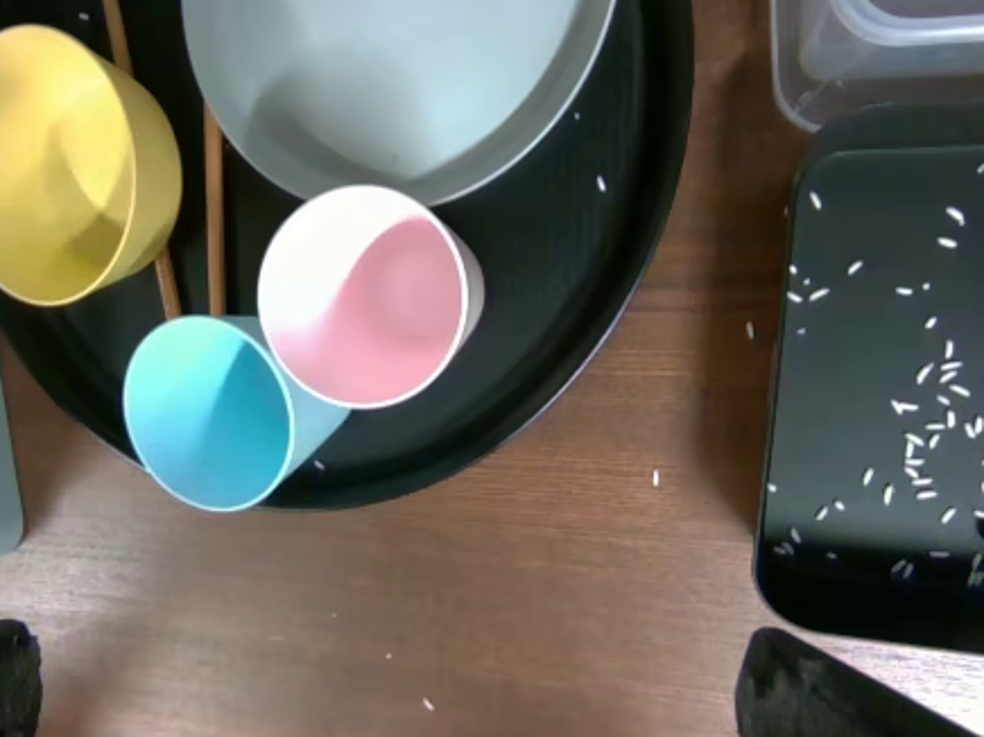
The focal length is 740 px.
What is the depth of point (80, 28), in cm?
36.4
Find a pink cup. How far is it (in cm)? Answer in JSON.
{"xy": [369, 297], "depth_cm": 29.6}
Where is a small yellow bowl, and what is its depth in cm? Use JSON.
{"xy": [62, 157], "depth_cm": 37.6}
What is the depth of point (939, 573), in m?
0.287
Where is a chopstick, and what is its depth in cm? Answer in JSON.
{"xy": [168, 290], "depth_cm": 36.9}
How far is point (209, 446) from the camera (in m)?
0.312
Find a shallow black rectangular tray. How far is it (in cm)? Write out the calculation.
Position in the image: (896, 157)
Edges: (935, 107), (935, 645)
Size in the image = 645 - 107 = 538 px
Physical size ~ 19.4 cm
Depth = focal length * physical size / size in the image = 740 * 19.4 / 538 = 26.7 cm
